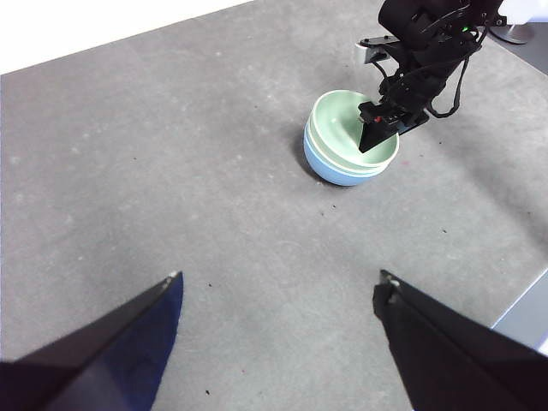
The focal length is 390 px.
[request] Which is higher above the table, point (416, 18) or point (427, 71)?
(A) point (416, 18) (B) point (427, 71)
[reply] (A)
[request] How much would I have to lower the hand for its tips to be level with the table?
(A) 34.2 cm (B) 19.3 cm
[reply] (A)
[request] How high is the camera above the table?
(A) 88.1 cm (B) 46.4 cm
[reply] (B)
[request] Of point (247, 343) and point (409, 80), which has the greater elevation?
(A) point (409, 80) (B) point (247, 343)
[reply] (A)
